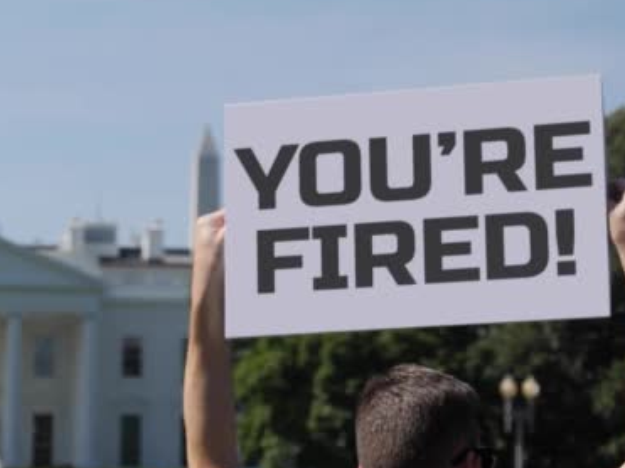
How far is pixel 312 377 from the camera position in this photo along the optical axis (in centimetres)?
5115

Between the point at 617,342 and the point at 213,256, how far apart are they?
43249mm

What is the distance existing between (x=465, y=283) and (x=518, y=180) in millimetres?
196

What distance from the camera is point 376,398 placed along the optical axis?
10.3ft

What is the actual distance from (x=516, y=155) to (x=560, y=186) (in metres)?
0.10

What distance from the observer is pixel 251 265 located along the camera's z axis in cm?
373

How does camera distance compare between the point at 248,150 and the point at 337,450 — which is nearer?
the point at 248,150

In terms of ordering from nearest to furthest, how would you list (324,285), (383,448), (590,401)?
(383,448)
(324,285)
(590,401)

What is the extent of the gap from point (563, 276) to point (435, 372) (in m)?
0.54

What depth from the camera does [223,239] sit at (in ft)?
12.2

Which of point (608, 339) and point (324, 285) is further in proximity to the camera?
point (608, 339)

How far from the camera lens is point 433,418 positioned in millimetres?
3042

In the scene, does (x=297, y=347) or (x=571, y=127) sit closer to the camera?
(x=571, y=127)

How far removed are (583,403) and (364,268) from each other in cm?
4274

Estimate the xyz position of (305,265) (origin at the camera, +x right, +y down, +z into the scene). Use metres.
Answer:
(-0.01, 0.05, 3.75)

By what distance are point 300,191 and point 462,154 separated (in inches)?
11.5

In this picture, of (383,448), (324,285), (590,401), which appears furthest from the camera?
(590,401)

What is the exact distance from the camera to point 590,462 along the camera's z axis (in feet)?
152

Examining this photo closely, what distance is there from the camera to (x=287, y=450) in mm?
51600

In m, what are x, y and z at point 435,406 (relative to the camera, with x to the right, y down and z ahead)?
(0.18, 0.25, 3.05)

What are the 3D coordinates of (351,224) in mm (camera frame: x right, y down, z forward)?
(67, -16, 3713)

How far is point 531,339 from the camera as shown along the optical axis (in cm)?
4639

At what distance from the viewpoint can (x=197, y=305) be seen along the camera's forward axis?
11.8 feet
